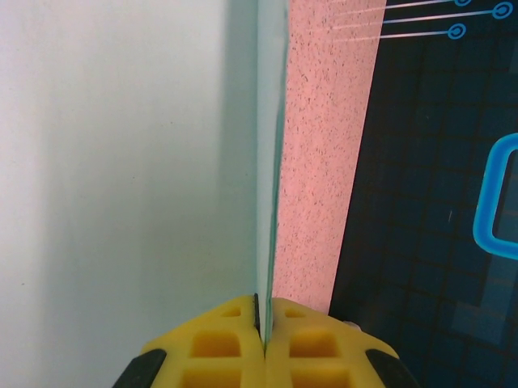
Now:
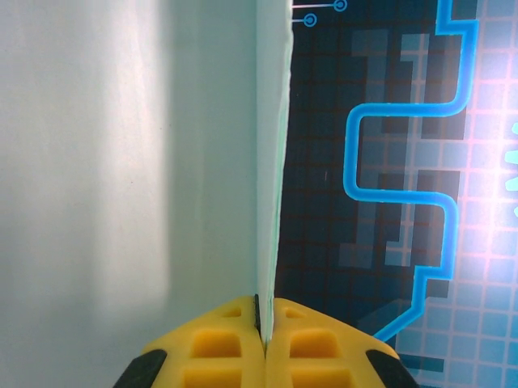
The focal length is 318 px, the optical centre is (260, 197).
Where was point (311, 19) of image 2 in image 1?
[458, 30]
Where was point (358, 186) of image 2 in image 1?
[495, 236]
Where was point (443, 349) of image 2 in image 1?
out of view
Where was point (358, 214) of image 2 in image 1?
[488, 271]
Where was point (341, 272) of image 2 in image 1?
[453, 337]
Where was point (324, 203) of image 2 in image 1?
[442, 248]
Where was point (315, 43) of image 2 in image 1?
[459, 58]
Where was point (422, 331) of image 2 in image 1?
out of view
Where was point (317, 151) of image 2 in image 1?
[443, 185]
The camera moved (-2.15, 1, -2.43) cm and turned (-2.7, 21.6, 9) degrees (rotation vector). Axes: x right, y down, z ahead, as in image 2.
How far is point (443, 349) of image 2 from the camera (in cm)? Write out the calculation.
In image 1: out of view, so can't triangulate
Estimated depth ≈ 43.9 cm
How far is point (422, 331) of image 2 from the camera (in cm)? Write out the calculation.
In image 1: out of view, so can't triangulate
Estimated depth ≈ 44.2 cm
